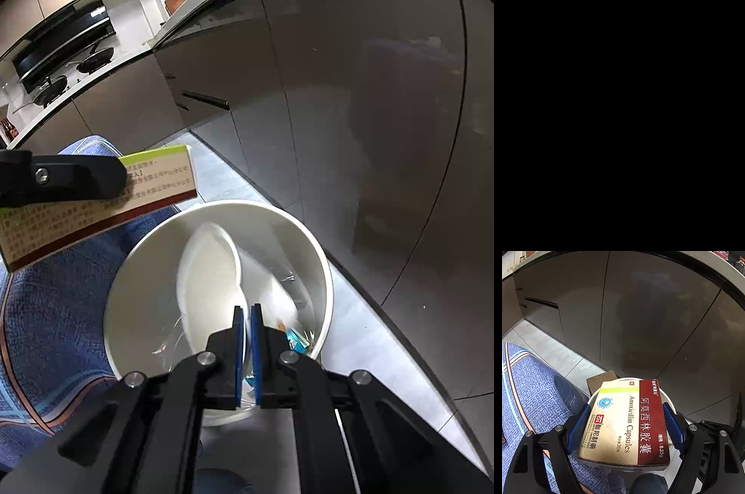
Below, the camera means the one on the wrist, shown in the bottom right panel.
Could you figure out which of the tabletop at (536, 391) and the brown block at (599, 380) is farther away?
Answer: The brown block.
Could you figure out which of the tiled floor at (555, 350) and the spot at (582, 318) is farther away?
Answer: The tiled floor at (555, 350).
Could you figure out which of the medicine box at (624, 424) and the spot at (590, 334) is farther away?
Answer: The spot at (590, 334).
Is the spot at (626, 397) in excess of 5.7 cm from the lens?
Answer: Yes.
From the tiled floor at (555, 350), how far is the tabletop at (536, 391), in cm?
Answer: ~85.4 cm.
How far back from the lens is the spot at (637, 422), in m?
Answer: ~0.092 m.
